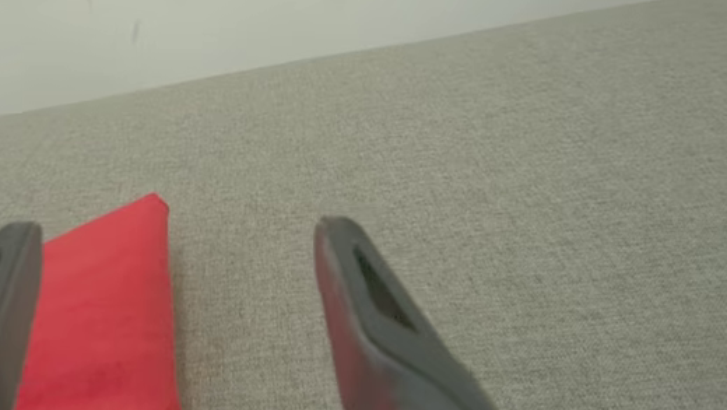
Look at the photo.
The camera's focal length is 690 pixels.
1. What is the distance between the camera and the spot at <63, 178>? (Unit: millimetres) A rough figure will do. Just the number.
333
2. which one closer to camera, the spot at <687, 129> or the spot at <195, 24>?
spot at <687, 129>
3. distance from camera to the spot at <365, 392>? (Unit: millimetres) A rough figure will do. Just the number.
88
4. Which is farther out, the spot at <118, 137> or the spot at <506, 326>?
spot at <118, 137>
